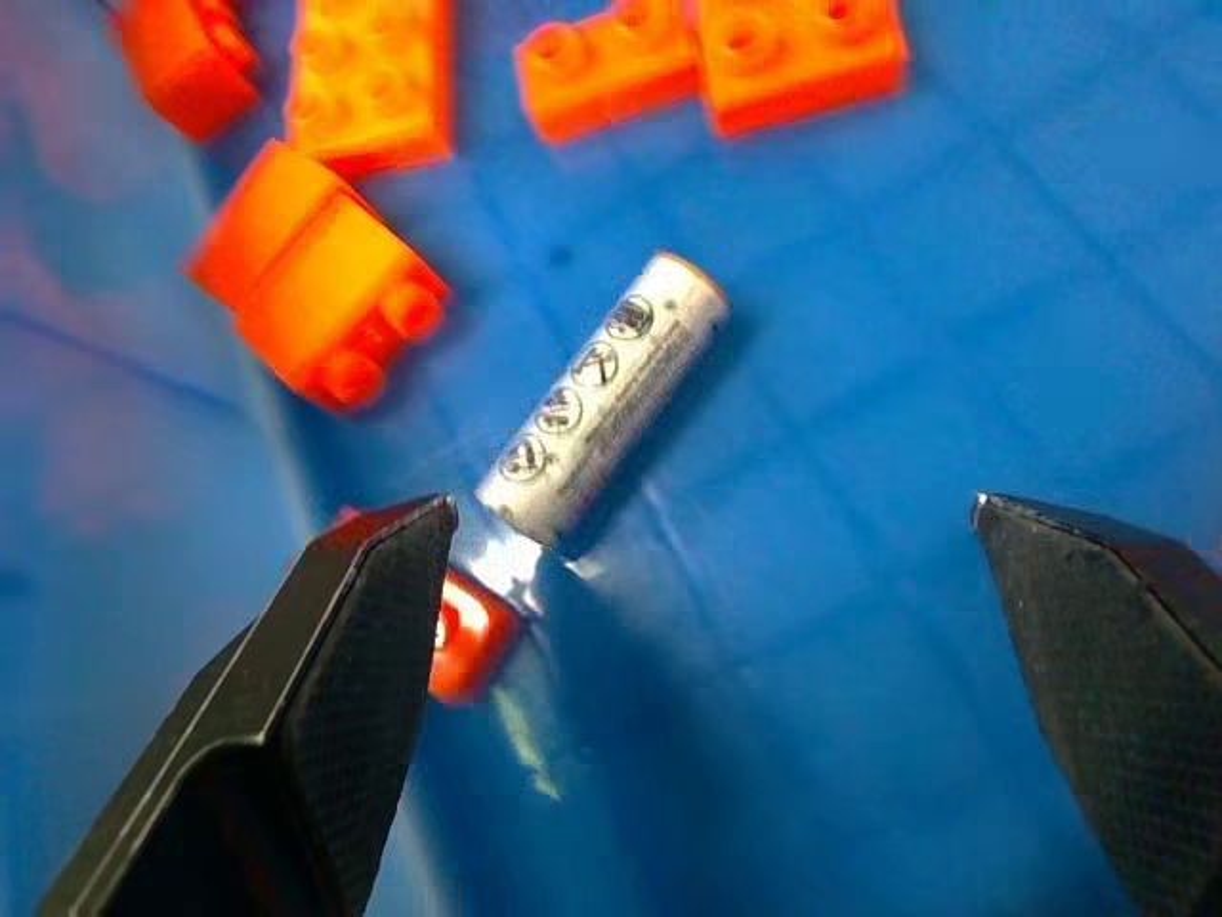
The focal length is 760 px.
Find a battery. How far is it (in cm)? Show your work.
Location: (613, 390)
Endpoints: (512, 523), (701, 271)
Size in pixels = √((701 - 512)² + (523 - 271)²) = 315 px
Actual size ≈ 4.7 cm
Distance from the camera = focal length × actual size / size in pixels = 760 × 4.7 / 315 = 11.3 cm
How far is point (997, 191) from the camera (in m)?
0.12
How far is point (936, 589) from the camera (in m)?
0.10
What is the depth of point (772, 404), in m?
0.12
